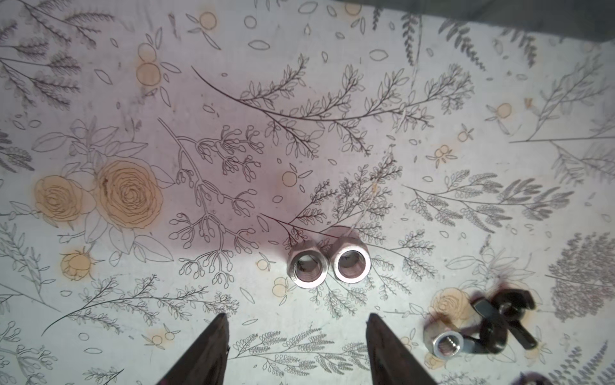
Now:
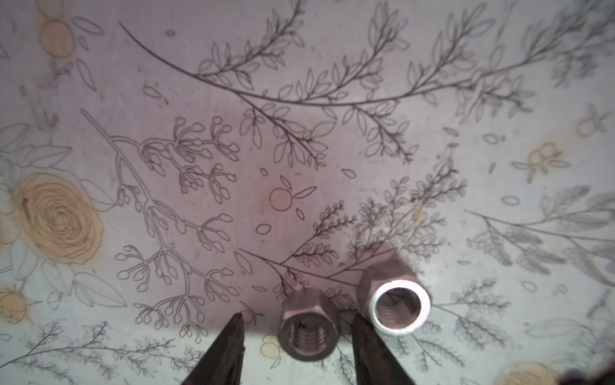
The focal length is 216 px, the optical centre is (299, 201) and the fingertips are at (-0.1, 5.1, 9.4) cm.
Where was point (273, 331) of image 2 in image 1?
[281, 274]
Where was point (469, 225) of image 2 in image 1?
[405, 195]
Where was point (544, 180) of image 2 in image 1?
[444, 166]
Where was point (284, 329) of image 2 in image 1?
[290, 271]
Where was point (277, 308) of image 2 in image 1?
[285, 256]
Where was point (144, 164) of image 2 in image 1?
[199, 155]
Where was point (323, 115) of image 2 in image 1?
[317, 126]
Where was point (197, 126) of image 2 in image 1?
[237, 131]
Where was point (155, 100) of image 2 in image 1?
[210, 114]
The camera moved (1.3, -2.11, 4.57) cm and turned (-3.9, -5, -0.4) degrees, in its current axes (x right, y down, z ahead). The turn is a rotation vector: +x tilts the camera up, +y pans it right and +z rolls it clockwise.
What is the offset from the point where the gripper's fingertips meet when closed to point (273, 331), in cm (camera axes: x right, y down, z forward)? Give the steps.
In image 1: (281, 274)
Lens distortion: small
Corrected for the turn = (281, 274) rotated by (3.9, 5, 0.4) degrees = (300, 258)
Shift in y = 258 - 331 = -73 px
Pixels from centre = 258 - 201 = 57 px
Depth = (focal length * move down - pixels from centre * move ahead) / shift = (216 * (-2.11) - 57 * 4.57) / (-73) = (-455.76 - 260.49) / (-73) = -716.25 / (-73) = 9.8 cm
Right of the camera ~ -1.2 cm
Down from the camera ~ 5.5 cm
Offset = (right, down, depth) - fingertips = (-1.2, 5.5, 9.8) - (-0.1, 5.1, 9.4) = (-1.1, 0.4, 0.4) cm
Would closing now pinch that exact spot? yes
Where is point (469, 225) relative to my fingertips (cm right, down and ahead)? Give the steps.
In image 1: (405, 195)
Lens distortion: small
Corrected for the turn = (405, 195) rotated by (3.9, 5, 0.4) degrees = (430, 180)
Shift in y = 180 - 225 = -45 px
Pixels from centre = 180 - 201 = -21 px
Depth = (focal length * move down - pixels from centre * move ahead) / shift = (216 * (-2.11) - (-21) * 4.57) / (-45) = (-455.76 - (-95.97)) / (-45) = -359.79 / (-45) = 8.0 cm
Right of the camera = (x - centre x) * depth / focal length = (469 - 299) * 8.0 / 216 = 6.3 cm
Down from the camera = (y - centre y) * depth / focal length = (225 - 201) * 8.0 / 216 = 0.9 cm
Offset = (right, down, depth) - fingertips = (6.3, 0.9, 8.0) - (-0.1, 5.1, 9.4) = (6.4, -4.2, -1.4) cm
Would closing now pinch that exact spot? no
